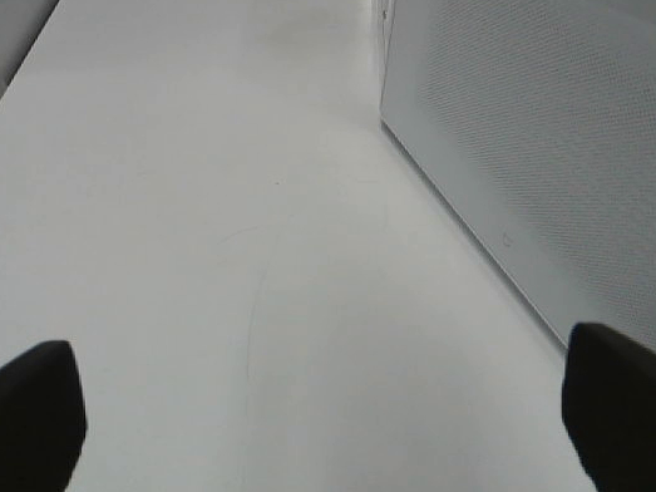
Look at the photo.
Question: quick q: the surface at 447,229 under 1000 mm from the cam? Yes or no?
Answer: Yes

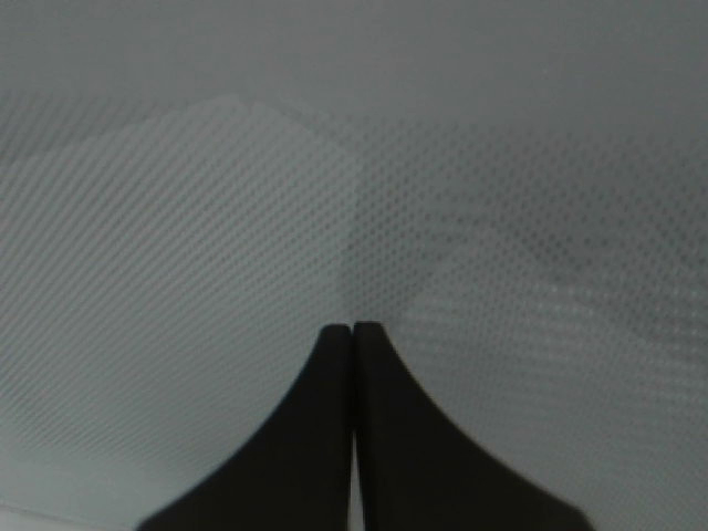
Question: quick q: the surface at 425,469 under 90 mm from the cam? Yes or no?
Answer: Yes

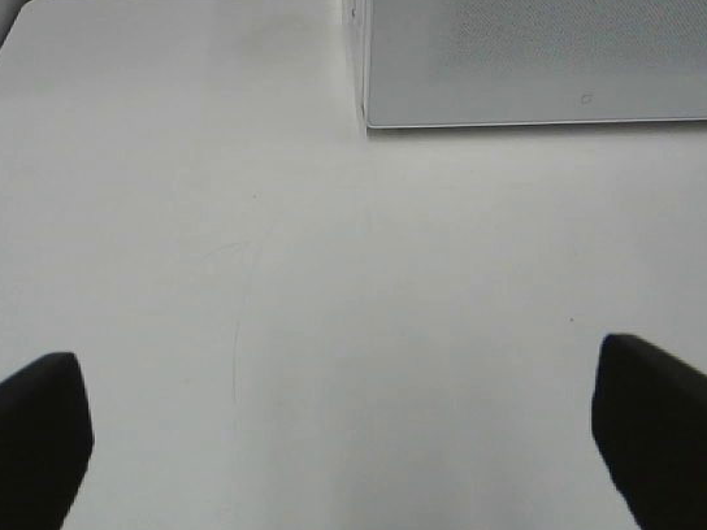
Question: quick q: the surface at 467,200 under 640 mm from the cam? Yes or no?
Answer: Yes

